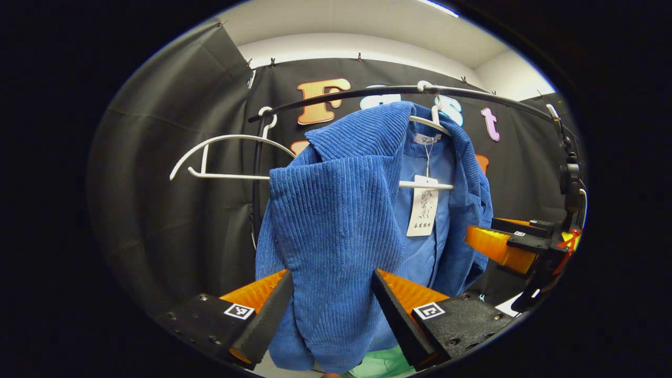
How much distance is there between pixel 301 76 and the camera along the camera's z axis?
2.604ft

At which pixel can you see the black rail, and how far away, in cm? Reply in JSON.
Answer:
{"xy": [367, 92], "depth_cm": 24.3}

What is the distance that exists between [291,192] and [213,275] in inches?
29.16

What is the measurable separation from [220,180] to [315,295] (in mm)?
721

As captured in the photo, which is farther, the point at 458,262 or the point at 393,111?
the point at 458,262

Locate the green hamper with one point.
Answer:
[386, 363]

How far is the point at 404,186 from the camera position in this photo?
0.190 m

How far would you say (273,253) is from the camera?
0.123 meters

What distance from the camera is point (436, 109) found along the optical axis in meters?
0.195

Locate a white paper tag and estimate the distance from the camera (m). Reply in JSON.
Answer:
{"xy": [423, 206], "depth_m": 0.208}

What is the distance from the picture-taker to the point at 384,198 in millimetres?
120

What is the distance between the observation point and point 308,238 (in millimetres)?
119

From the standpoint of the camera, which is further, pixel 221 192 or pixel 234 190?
pixel 234 190

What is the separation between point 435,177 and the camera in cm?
21.9

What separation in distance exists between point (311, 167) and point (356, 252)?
0.079 m

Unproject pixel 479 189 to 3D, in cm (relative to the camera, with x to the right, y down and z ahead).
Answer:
(21.5, -0.4, 18.5)

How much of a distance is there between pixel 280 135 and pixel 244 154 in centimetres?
22.8

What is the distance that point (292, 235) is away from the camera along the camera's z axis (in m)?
0.117

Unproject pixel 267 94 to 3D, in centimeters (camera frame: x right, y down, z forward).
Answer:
(-42.5, -68.4, 81.1)

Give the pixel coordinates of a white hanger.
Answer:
[431, 123]

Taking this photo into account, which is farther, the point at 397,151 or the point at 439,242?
the point at 439,242
